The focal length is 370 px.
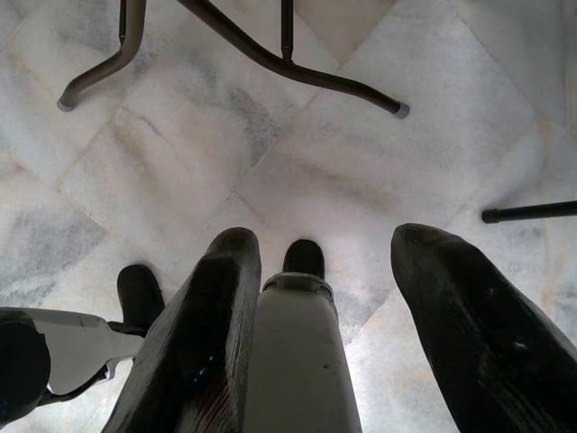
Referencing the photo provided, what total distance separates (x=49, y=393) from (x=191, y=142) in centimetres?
42.7

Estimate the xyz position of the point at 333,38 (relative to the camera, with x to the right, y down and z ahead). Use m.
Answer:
(0.081, -0.310, 0.642)

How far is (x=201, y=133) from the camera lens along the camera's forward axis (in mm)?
646

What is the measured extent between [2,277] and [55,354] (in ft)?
1.37

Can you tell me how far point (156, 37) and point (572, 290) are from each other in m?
0.84

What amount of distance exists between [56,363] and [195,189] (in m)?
0.35

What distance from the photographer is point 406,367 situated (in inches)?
23.80

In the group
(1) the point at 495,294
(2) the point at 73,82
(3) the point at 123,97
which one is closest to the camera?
(1) the point at 495,294

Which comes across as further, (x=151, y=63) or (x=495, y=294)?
(x=151, y=63)

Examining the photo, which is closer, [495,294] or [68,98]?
[495,294]

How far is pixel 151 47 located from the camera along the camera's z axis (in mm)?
660

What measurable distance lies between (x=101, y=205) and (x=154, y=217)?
0.10 m

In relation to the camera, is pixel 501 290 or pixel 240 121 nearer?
pixel 501 290

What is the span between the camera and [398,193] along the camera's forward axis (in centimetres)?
62.2

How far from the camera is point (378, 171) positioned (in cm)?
62.5

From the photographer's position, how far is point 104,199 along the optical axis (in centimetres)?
64.7

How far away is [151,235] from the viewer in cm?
63.7

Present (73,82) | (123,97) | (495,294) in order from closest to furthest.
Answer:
(495,294)
(73,82)
(123,97)

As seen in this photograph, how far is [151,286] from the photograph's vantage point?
0.62 meters

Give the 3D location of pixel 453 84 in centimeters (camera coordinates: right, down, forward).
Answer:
(28.7, -22.3, 62.6)

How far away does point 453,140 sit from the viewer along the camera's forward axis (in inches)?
24.49

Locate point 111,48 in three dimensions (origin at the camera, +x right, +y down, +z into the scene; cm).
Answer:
(-32.5, -30.4, 66.7)

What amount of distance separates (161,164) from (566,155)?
2.289 feet
